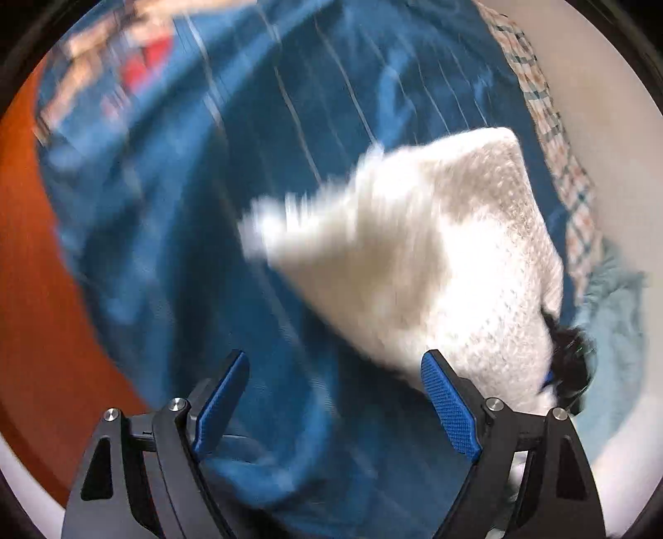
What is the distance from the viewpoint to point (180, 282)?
13.8 centimetres

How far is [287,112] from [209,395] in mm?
189

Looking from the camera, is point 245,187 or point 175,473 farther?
point 245,187

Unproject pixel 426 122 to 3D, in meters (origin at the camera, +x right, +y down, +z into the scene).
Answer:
(0.097, -0.170, 0.219)

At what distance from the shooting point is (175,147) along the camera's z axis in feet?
0.417

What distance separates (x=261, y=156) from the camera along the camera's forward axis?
0.156 m

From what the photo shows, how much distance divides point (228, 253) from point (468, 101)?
1.224 feet

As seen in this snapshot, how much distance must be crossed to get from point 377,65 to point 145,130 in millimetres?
224

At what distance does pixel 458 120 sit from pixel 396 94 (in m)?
0.107

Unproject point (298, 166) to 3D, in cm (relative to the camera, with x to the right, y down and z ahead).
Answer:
(-2.7, -8.4, 16.9)

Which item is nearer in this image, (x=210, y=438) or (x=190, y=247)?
(x=210, y=438)

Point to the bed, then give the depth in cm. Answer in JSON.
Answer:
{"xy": [199, 257], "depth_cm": 14.3}

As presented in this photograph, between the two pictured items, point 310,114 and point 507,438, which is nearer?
point 507,438

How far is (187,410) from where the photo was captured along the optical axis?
0.067 meters

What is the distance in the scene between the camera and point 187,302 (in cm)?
14.1

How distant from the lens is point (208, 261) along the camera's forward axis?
146 millimetres

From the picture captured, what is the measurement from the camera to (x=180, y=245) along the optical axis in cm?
13.6

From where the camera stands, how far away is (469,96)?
0.264 m
